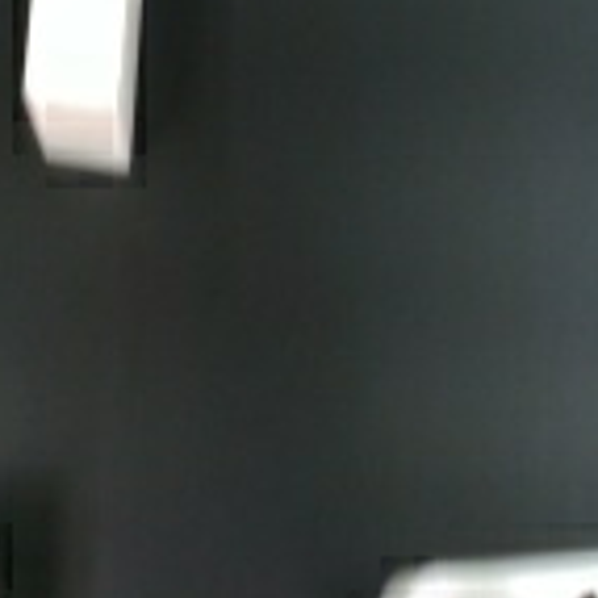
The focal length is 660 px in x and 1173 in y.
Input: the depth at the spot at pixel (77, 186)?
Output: 23.6 cm
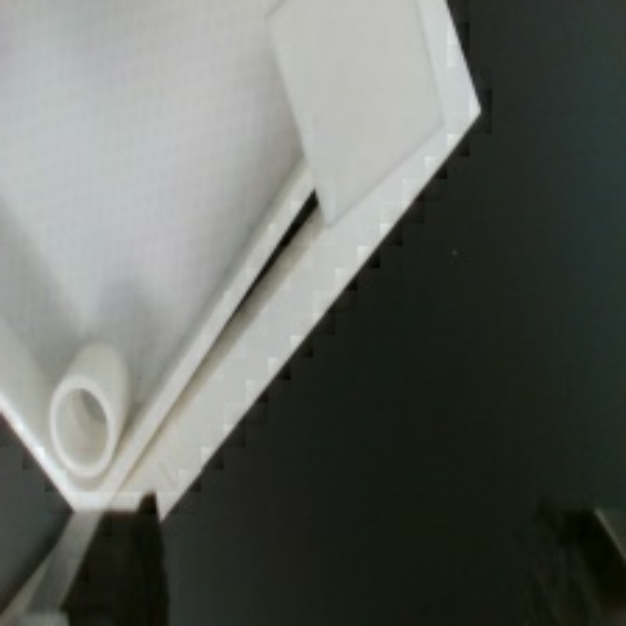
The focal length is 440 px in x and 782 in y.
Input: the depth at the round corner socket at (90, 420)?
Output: 24.4 cm
